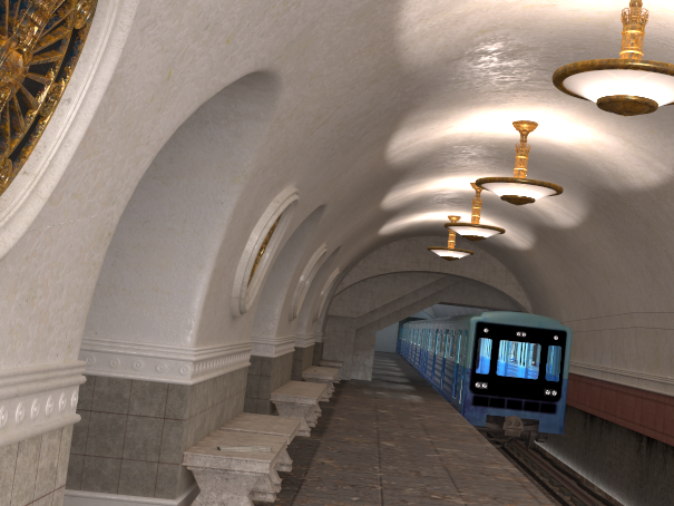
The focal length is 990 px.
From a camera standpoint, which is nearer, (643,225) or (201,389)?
(201,389)

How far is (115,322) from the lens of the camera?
701 centimetres

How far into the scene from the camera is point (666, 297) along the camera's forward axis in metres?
13.7

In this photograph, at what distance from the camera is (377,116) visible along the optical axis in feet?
29.5

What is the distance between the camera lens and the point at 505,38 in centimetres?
780

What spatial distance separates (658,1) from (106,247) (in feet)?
14.7

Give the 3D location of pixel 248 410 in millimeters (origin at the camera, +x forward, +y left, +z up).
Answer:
(12896, 1121, -2026)

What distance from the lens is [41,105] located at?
3003mm

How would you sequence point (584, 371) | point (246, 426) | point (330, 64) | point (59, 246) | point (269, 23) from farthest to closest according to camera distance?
point (584, 371)
point (246, 426)
point (330, 64)
point (269, 23)
point (59, 246)

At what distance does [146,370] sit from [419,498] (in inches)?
126

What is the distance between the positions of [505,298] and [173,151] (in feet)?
72.4

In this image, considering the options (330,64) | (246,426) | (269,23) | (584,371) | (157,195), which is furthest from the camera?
(584,371)

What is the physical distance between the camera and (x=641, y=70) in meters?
5.91

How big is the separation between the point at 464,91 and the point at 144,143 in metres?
5.74

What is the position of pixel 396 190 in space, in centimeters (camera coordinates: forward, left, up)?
(1513, -91, 97)

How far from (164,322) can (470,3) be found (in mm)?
3050

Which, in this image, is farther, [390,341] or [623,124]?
[390,341]

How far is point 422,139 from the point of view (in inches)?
454

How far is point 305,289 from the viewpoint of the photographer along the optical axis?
1513 centimetres

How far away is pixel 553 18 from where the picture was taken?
7.38 meters

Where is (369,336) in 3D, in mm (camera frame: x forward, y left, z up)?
(27871, -919, -2334)

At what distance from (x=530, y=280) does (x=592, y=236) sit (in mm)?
7844

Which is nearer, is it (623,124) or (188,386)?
(188,386)
